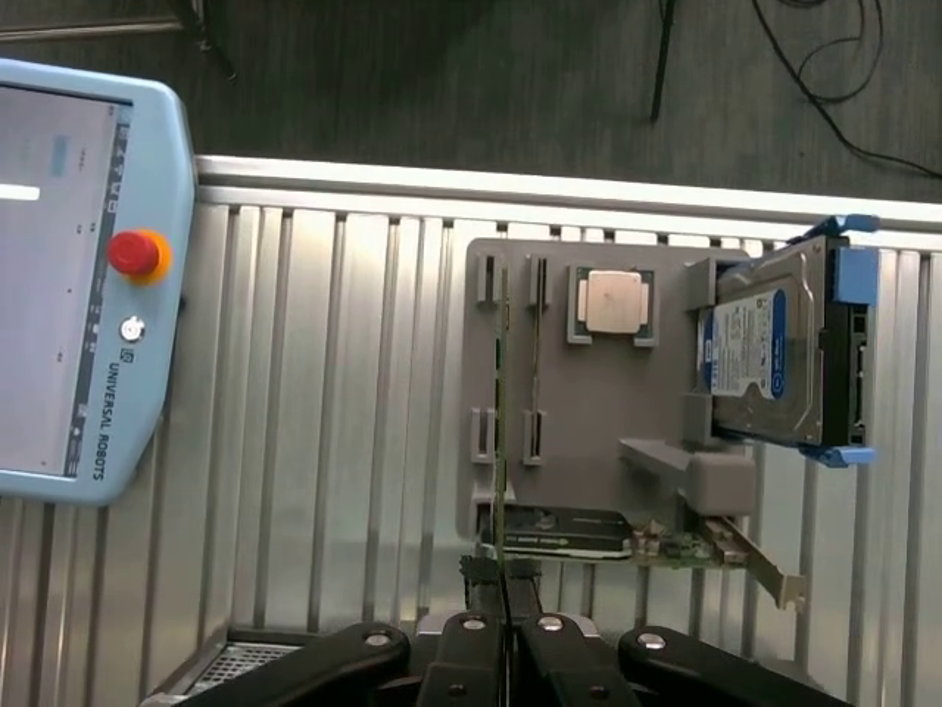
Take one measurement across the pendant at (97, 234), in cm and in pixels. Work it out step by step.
Actual span ~ 29.4 cm
Edge pixels: (97, 74), (97, 504)
Span in the image = 504 - 74 = 430 px
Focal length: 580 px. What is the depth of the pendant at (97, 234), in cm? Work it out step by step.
Distance from the camera = focal length * actual span / span in the image = 580 * 29.4 / 430 = 39.7 cm
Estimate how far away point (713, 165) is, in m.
1.28
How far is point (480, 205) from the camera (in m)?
0.43
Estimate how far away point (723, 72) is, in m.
1.30
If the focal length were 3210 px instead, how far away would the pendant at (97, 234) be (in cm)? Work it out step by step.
Distance from the camera = focal length * actual span / span in the image = 3210 * 29.4 / 430 = 219.5 cm
